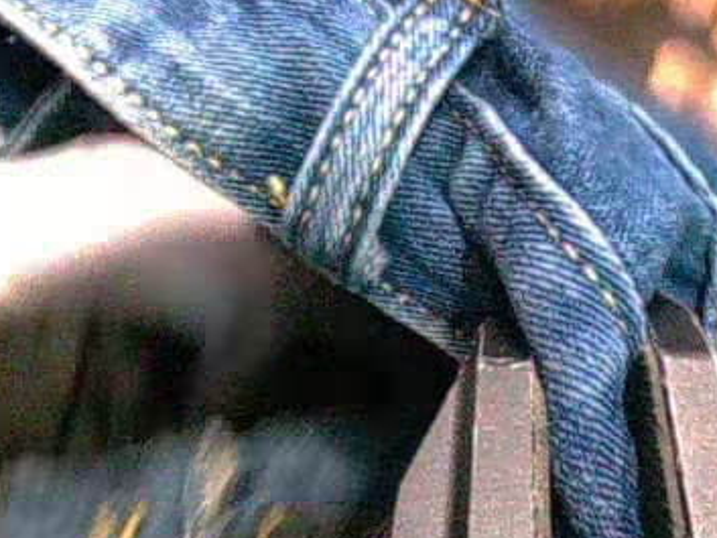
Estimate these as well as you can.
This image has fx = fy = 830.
Relative to the camera, point (685, 516) sits at a depth of 6.9 cm.
Measured point to point, point (685, 516) and point (508, 240) are 3.8 cm apart.
The range from the camera to point (523, 360) is 8.9 cm.
The estimated depth of point (185, 68) from the camera is 11.1 cm.
Point (508, 240) sits 9.7 cm from the camera.
Taking depth into account, point (25, 13) and point (527, 350) are 7.9 cm apart.
From where the picture was taken, point (25, 13) is about 11.4 cm away.
